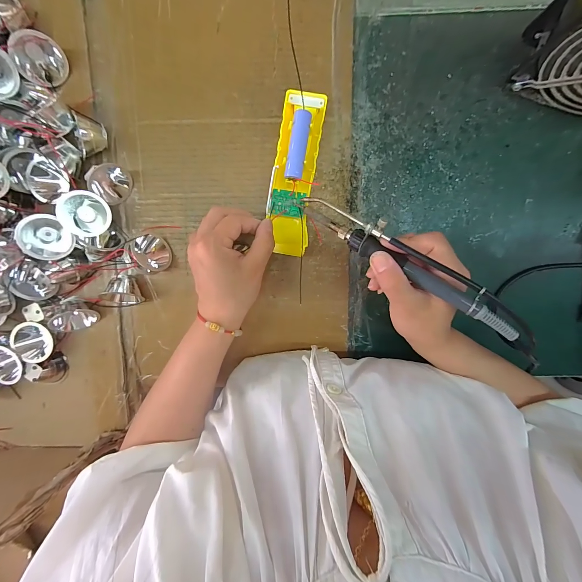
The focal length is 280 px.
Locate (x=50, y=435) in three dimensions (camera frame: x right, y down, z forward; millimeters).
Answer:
(-275, 165, 326)

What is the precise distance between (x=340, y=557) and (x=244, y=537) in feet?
0.181

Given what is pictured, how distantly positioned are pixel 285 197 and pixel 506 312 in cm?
21.4

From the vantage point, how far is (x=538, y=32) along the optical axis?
0.856 feet

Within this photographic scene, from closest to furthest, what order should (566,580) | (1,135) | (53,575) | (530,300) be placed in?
(566,580) < (53,575) < (1,135) < (530,300)

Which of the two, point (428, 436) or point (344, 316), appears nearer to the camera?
point (428, 436)

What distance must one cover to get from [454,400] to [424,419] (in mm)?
36

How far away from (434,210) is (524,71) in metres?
0.136

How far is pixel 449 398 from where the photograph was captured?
232 mm

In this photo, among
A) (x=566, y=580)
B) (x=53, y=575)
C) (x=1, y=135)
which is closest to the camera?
(x=566, y=580)

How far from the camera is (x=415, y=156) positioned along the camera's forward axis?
306 millimetres

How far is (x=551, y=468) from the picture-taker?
0.169m

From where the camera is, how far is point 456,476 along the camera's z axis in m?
0.184

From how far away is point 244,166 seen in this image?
1.013 ft

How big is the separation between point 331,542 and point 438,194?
12.69 inches

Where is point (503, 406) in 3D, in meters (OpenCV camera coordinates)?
(0.163, 0.089, 0.219)

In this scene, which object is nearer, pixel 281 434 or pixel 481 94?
pixel 281 434

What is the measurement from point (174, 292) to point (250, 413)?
170mm

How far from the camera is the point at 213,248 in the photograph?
0.243 m

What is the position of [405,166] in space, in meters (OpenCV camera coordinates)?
(0.125, -0.135, 0.309)

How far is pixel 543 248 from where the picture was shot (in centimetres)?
31.2

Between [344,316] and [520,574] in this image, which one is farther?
[344,316]

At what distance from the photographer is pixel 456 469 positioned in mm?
187
